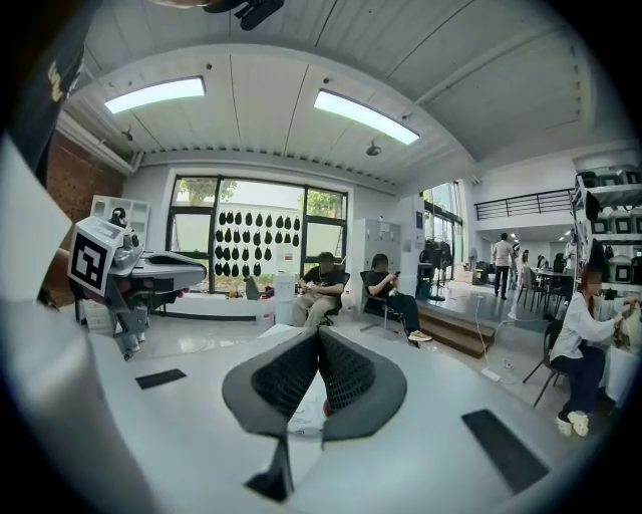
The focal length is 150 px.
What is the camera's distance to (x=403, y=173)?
101.68 inches

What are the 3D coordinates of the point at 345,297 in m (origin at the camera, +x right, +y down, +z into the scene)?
(0.452, 0.816, 2.691)

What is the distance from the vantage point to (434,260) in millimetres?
3250

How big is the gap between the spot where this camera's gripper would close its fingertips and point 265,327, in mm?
2461

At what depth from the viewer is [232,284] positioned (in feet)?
8.292

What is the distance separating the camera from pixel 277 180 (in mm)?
2709

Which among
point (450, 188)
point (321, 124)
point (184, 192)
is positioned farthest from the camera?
point (450, 188)

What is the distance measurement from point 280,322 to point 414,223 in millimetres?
3744

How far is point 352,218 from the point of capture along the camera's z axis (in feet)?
9.579

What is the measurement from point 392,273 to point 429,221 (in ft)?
8.277

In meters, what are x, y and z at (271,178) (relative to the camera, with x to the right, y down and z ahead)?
(-0.928, -1.405, 2.618)

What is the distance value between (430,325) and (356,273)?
153.0 cm

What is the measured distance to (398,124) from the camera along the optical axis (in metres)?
1.171

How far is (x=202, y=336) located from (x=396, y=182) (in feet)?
14.751

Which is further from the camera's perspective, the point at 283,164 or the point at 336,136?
the point at 283,164

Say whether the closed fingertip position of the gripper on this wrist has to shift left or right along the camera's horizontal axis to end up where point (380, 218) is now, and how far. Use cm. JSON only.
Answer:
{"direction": "right", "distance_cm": 112.4}

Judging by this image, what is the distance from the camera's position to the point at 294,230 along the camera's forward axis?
2.880m

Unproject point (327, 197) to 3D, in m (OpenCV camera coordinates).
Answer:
(0.143, -1.179, 3.108)

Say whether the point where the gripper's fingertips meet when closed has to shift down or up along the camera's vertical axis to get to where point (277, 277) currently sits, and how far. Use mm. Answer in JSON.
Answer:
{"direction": "down", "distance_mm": 319}

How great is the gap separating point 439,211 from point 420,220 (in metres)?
1.145

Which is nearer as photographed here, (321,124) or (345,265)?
(321,124)

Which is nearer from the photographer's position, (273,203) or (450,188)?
(273,203)

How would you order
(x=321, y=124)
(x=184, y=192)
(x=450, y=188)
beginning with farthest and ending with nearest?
(x=450, y=188)
(x=184, y=192)
(x=321, y=124)

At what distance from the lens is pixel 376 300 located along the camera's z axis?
2028mm

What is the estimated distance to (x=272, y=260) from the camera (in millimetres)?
2760

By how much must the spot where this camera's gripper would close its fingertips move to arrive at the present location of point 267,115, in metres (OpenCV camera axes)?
(-0.652, -1.743, 1.332)

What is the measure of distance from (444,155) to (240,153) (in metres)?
3.366
